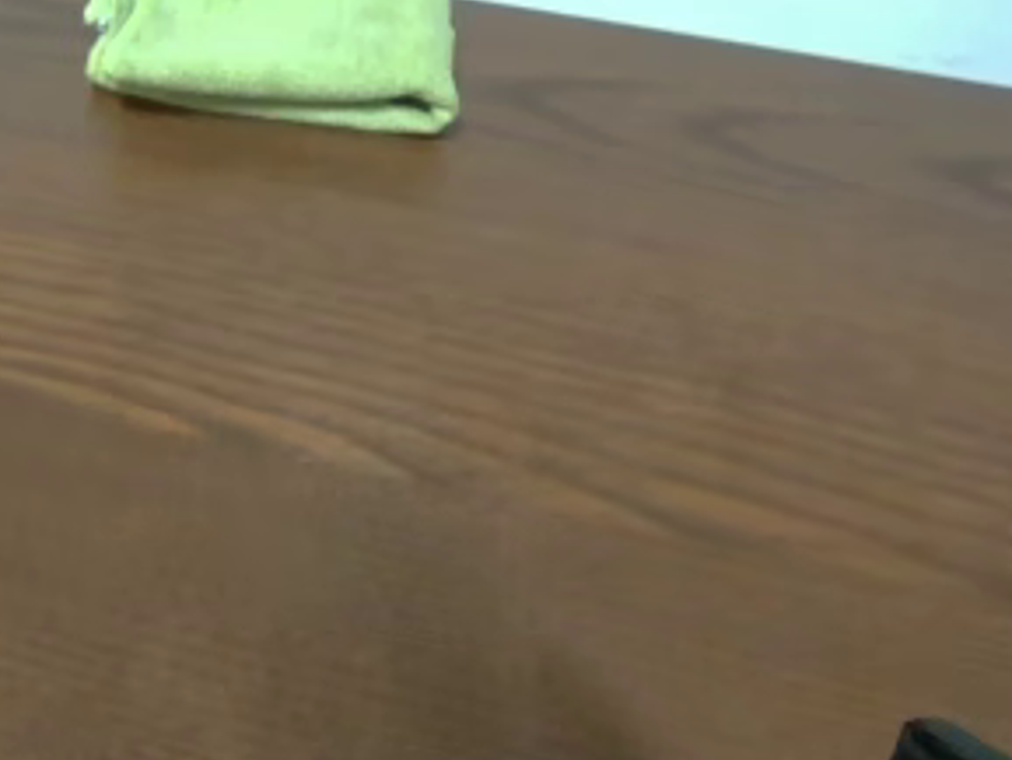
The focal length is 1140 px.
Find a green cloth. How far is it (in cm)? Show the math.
Pixel: (271, 26)
Endpoints: (94, 1), (448, 46)
Size in the image = √((448 − 94)² + (46 − 1)²) = 357 px
Physical size ≈ 15.2 cm
Depth = focal length × physical size ÷ size in the image = 1140 × 15.2 ÷ 357 = 48.5 cm
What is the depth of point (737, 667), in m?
0.285
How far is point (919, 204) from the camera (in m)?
0.468
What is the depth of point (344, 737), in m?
0.262
